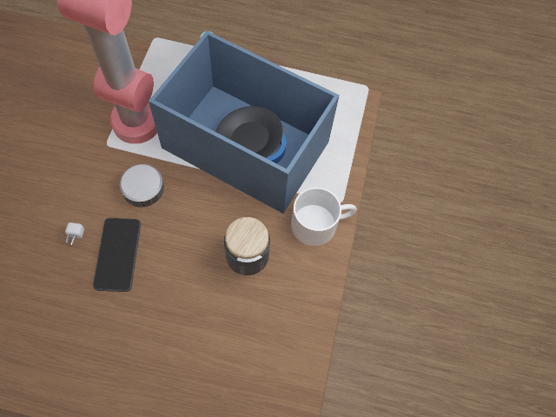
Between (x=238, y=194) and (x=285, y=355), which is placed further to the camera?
(x=238, y=194)

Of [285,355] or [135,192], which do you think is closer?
[285,355]

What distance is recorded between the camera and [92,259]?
1103 millimetres

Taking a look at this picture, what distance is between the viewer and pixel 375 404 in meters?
1.591

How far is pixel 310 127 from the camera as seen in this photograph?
1212 mm

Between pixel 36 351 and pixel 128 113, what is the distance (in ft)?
1.589

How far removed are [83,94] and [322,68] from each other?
41.21 inches

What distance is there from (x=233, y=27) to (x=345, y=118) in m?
1.058

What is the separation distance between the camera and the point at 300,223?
107.0 cm

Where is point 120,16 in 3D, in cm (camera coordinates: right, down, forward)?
(-25.5, -31.1, 91.7)

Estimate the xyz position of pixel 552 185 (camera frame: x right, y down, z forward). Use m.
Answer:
(0.927, -0.078, 1.913)

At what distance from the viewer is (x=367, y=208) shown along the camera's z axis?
1.849 m

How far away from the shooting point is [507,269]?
1778 mm

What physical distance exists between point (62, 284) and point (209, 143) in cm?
38.7

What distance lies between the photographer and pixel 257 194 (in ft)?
3.762

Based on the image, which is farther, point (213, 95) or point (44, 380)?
point (213, 95)

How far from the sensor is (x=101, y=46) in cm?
96.4
